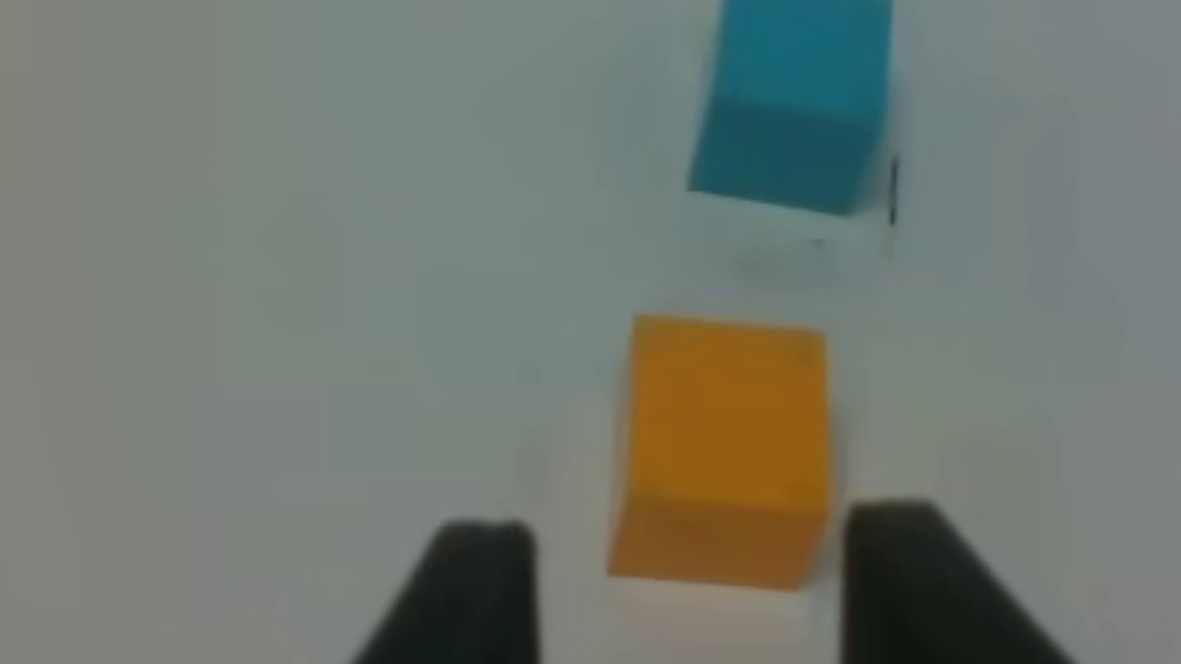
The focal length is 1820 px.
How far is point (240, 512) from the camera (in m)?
0.373
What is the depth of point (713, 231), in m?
0.434
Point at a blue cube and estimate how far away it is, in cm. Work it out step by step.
Pixel: (793, 85)
Edge pixels: (712, 75), (889, 108)
Size in pixels = sqrt((889 - 712)^2 + (108 - 75)^2) = 180 px
Actual size: about 4.1 cm
Distance = focal length * actual size / size in pixels = 1820 * 4.1 / 180 = 41.5 cm
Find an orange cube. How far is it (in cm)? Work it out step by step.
Pixel: (722, 450)
Edge pixels: (715, 582), (741, 323)
Size in pixels = sqrt((741 - 715)^2 + (582 - 323)^2) = 260 px
Actual size: about 5.3 cm
Distance = focal length * actual size / size in pixels = 1820 * 5.3 / 260 = 37.1 cm
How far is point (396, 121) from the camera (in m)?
0.443
